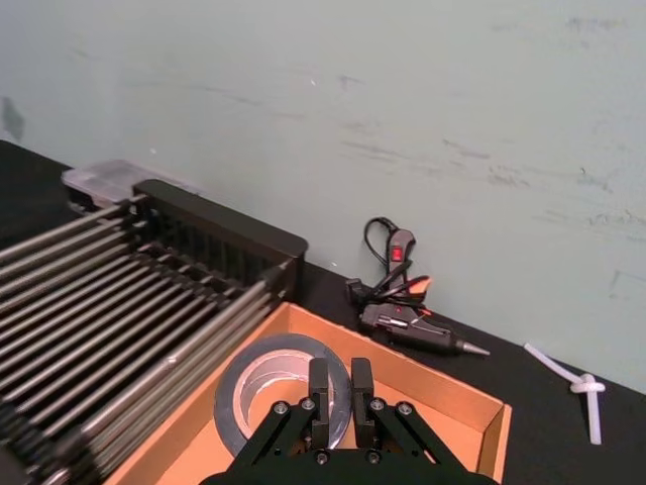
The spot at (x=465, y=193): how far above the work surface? 14.2 cm
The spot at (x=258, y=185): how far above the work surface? 7.8 cm
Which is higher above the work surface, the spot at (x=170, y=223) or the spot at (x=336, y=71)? the spot at (x=336, y=71)
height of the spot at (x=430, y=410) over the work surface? 0.0 cm
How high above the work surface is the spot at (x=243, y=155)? 11.0 cm
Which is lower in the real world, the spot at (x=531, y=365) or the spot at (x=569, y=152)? the spot at (x=531, y=365)
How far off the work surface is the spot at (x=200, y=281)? 1.6 cm
